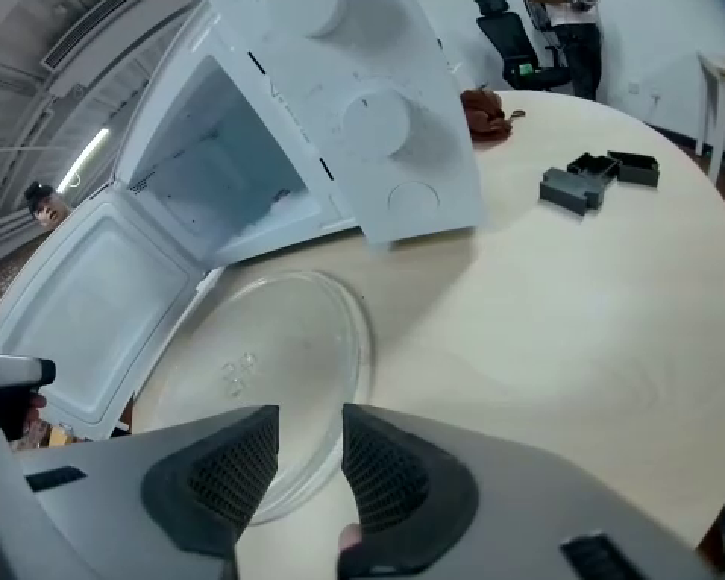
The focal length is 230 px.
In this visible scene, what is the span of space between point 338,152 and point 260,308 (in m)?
0.18

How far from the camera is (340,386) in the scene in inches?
5.82

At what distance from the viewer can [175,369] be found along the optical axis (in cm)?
24.2

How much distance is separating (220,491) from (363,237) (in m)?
0.24

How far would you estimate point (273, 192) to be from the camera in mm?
392

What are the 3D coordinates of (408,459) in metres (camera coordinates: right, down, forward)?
(0.017, 0.054, 0.065)

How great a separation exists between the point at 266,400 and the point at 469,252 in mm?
199

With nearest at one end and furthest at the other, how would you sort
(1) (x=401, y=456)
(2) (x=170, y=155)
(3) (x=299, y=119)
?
(1) (x=401, y=456), (3) (x=299, y=119), (2) (x=170, y=155)

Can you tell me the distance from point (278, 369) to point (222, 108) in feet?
1.57

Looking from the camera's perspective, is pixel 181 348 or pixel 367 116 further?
pixel 181 348

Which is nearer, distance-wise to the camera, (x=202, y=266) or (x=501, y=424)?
(x=501, y=424)

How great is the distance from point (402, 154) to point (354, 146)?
0.03 meters

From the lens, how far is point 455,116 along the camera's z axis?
11.4cm

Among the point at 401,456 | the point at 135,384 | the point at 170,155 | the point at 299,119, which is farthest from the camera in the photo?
the point at 170,155

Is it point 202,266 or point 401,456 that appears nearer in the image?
point 401,456

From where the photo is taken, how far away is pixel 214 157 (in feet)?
1.28

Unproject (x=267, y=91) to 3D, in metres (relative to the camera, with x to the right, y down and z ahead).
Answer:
(-0.065, -0.155, 0.134)

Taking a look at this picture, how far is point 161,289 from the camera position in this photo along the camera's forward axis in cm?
29.1

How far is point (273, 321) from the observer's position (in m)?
0.22

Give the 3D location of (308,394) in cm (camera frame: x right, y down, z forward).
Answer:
(-3.6, 7.5, 15.2)

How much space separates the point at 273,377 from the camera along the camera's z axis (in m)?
0.17

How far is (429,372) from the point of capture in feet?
0.44

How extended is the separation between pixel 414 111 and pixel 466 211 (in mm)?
78
